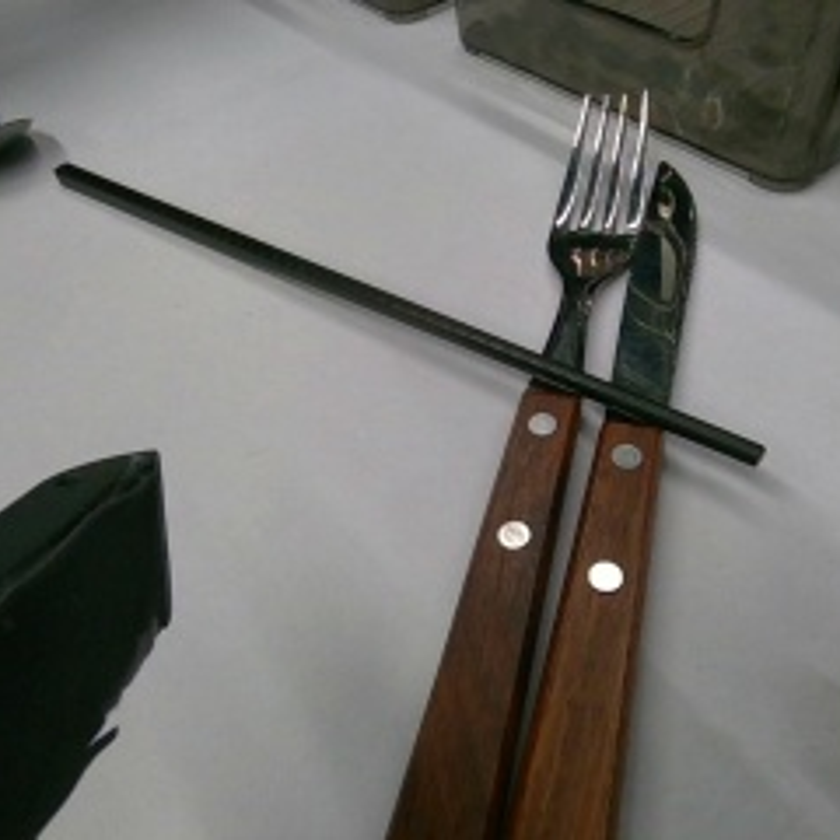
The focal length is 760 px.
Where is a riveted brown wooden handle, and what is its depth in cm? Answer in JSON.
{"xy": [460, 775], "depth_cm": 11.3}
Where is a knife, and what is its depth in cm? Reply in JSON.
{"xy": [568, 792], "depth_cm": 11.0}
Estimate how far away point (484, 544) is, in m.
0.14
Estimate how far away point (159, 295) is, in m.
0.21
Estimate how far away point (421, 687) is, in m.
0.13
